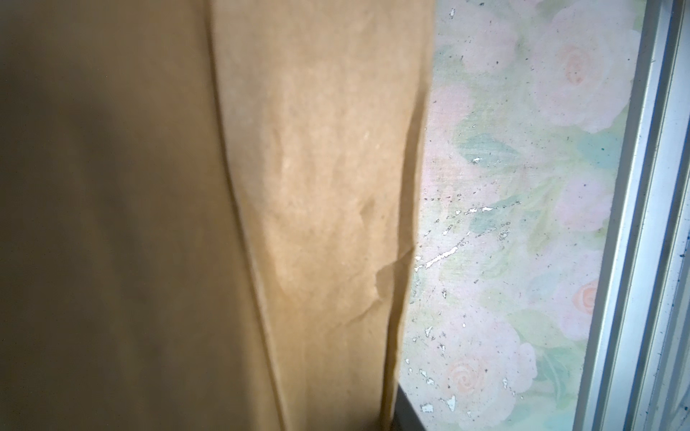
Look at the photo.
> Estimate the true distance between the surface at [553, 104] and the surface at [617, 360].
23.2 centimetres
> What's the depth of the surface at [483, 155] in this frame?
20.8 centimetres
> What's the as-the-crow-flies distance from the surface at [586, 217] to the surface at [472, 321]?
13.0 centimetres
